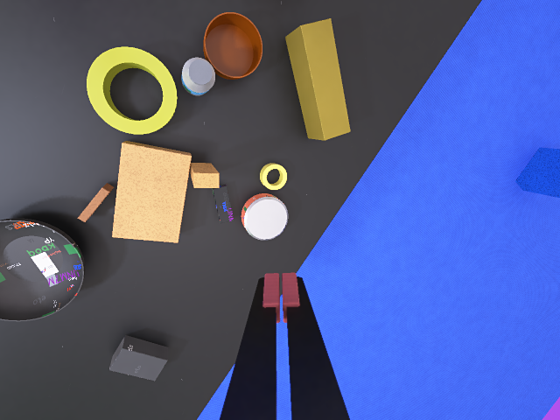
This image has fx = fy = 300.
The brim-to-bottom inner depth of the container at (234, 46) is 0.043 m.
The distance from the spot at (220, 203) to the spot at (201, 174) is 0.124 m.
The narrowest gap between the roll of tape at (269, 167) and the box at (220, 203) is 0.065 m.
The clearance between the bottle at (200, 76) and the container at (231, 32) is 0.005 m.
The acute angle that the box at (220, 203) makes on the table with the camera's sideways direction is 81°.
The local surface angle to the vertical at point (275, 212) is 90°.
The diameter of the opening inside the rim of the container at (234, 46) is 0.084 m.
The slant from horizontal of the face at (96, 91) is 0°.
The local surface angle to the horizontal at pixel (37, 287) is 27°.
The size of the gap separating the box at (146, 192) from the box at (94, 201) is 0.010 m.
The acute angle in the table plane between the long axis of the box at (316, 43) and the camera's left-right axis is 74°.
